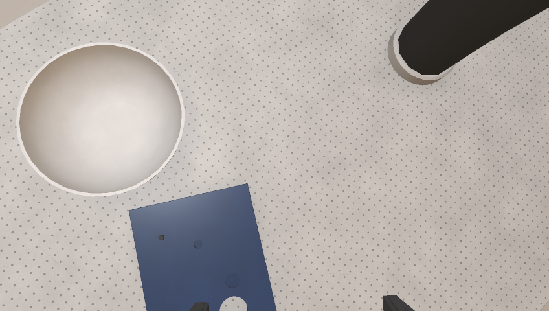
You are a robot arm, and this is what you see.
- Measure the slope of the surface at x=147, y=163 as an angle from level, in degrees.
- 42°.
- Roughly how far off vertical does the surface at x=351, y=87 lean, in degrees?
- 90°.
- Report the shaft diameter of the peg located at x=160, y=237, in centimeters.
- 0.6 cm.
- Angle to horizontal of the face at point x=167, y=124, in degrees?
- 44°.
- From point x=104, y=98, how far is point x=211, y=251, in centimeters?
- 21.5 cm.
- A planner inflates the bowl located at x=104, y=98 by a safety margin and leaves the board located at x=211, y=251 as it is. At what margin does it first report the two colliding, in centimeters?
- 2.9 cm.
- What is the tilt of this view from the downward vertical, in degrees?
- 13°.
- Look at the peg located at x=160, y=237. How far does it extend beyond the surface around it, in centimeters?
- 0.7 cm.
